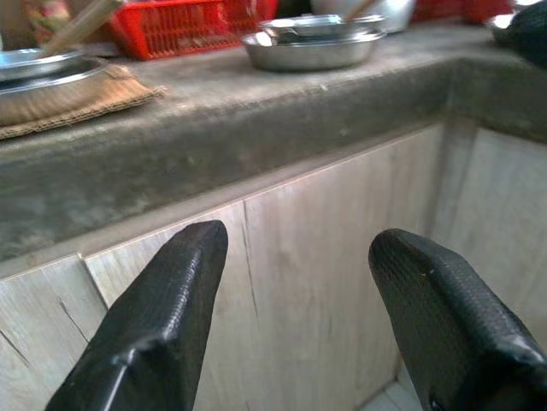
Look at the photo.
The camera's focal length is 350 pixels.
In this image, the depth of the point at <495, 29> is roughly 46.4 cm.
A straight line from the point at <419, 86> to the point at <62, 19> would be 58.7 cm long.
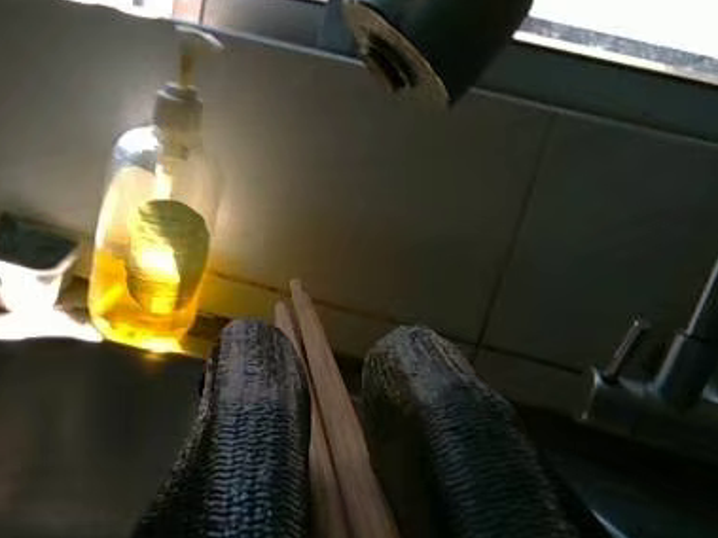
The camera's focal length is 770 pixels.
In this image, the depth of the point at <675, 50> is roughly 54.3 cm.
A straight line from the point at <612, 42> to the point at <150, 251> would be 33.8 cm long.
